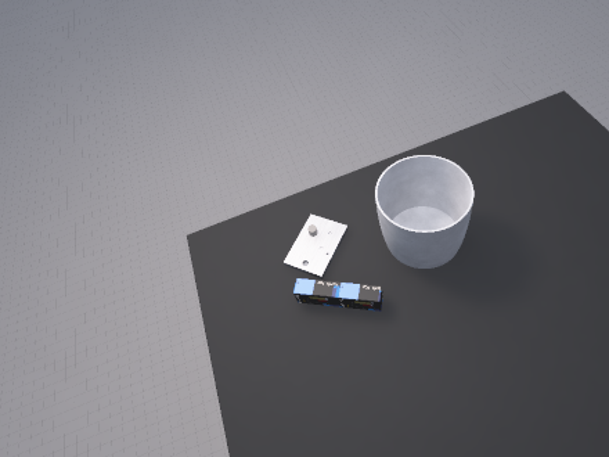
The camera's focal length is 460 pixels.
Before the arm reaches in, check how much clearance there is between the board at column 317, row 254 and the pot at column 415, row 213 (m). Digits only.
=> 0.08
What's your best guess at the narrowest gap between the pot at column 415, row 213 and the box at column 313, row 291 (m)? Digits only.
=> 0.08
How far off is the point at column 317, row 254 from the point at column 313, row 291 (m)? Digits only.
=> 0.11
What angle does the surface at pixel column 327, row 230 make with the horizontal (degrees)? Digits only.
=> 0
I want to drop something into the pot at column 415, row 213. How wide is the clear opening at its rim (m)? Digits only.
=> 0.18
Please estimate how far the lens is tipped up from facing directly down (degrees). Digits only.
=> 35
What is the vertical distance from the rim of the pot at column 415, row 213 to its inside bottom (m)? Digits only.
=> 0.16
